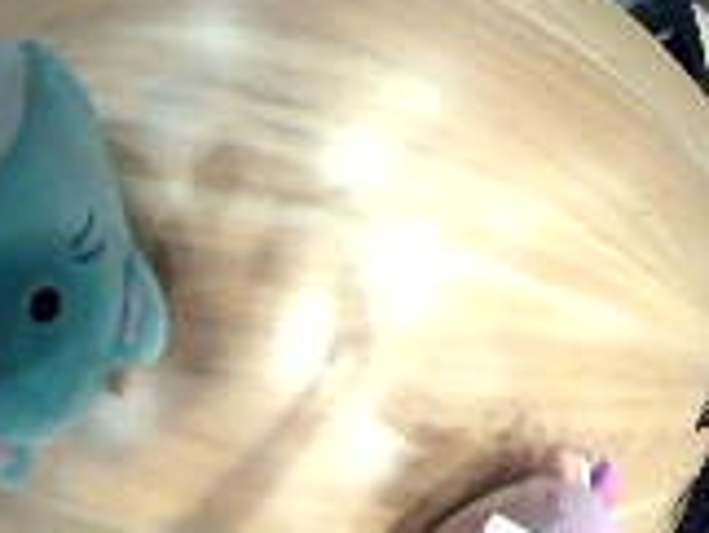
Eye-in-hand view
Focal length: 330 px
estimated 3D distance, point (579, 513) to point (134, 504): 21 centimetres
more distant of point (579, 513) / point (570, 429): Point (570, 429)
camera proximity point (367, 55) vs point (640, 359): Point (367, 55)
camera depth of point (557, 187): 16 centimetres
